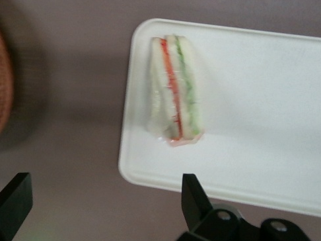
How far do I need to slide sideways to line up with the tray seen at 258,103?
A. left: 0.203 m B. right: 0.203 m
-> B. right: 0.203 m
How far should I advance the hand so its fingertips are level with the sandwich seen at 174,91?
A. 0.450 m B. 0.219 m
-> B. 0.219 m
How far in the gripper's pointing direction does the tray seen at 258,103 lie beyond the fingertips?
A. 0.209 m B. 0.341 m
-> A. 0.209 m
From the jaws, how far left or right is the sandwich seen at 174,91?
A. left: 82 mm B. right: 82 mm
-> B. right: 82 mm
